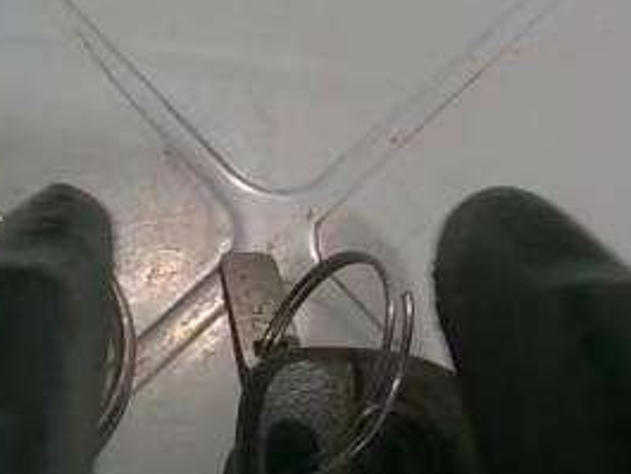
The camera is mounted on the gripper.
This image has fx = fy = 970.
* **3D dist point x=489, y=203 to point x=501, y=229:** 0.4 inches
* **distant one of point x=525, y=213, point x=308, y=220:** point x=308, y=220
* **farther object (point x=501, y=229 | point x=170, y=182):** point x=170, y=182
